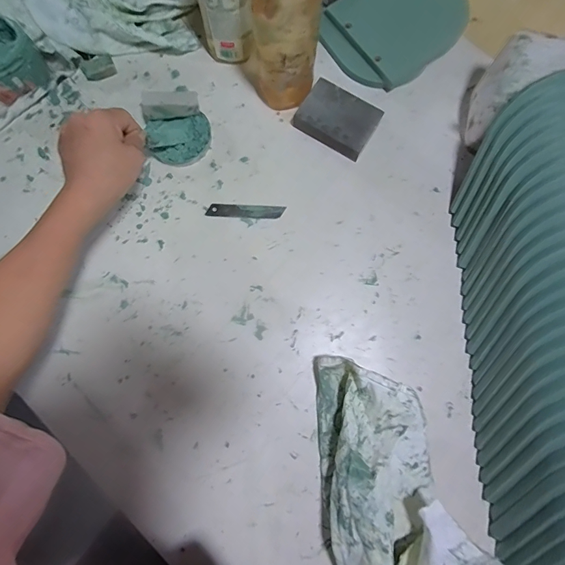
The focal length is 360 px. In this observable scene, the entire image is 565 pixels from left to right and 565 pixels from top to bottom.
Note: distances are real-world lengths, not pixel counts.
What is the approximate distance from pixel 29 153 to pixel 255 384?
425 mm

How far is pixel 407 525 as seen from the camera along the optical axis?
384 mm

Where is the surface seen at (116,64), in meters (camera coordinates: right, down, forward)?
(-0.232, -0.304, 0.507)

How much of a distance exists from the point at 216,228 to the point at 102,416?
0.861ft

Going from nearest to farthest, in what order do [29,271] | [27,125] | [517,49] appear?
[29,271], [517,49], [27,125]

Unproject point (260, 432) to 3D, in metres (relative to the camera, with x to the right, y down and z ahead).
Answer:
(-0.025, 0.175, 0.423)

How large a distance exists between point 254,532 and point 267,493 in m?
0.042

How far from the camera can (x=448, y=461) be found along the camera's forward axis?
16.75 inches

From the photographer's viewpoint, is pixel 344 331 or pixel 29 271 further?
pixel 344 331

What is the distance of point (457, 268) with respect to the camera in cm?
46.3

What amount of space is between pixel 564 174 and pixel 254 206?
0.336 meters

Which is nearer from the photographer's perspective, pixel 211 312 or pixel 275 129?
pixel 211 312

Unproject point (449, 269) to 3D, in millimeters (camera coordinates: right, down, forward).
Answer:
(213, -17, 463)

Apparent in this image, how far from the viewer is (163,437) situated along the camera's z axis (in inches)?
16.57

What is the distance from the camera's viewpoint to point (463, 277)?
45.5cm

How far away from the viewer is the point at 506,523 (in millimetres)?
385

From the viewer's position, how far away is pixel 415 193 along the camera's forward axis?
47.9 cm

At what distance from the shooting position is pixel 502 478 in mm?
387

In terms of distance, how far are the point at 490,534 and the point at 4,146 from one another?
2.497 ft

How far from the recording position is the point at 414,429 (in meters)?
0.380

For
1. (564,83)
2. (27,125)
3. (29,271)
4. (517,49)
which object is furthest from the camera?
(27,125)

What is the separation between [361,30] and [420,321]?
0.406 metres

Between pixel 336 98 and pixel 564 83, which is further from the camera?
pixel 336 98
